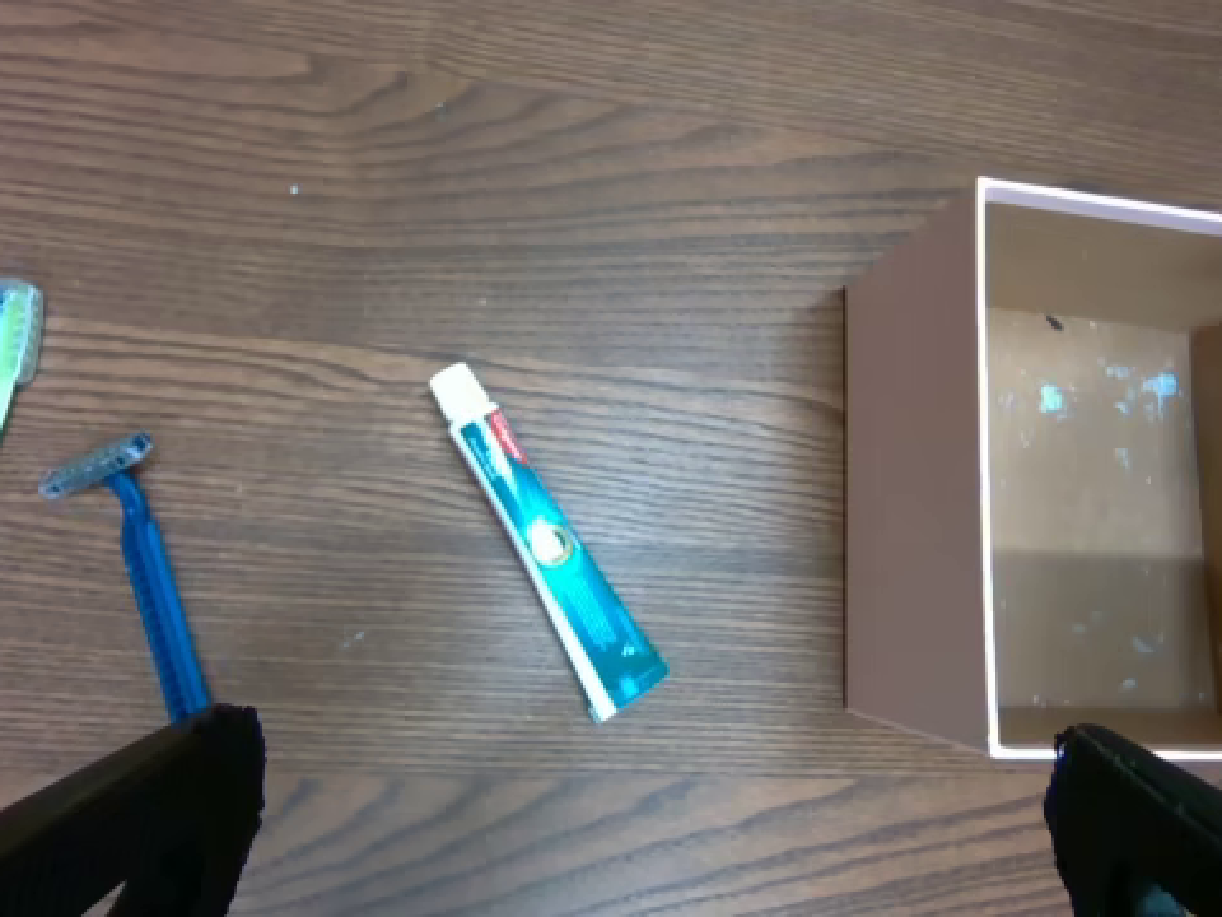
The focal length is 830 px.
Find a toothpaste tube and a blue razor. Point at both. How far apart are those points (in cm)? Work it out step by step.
Toothpaste tube: pixel (617, 663), depth ≈ 31.5 cm
Blue razor: pixel (103, 467), depth ≈ 28.1 cm
Difference across the image ≈ 19.0 cm
Depth difference = 31.5 - 28.1 = 3.4 cm
Straight-line distance = sqrt(difference across the image^2 + depth difference^2) = sqrt(19.0^2 + 3.4^2) = 19.3 cm
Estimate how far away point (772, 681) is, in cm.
33.5
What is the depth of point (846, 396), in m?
0.362
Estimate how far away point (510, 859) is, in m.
0.304
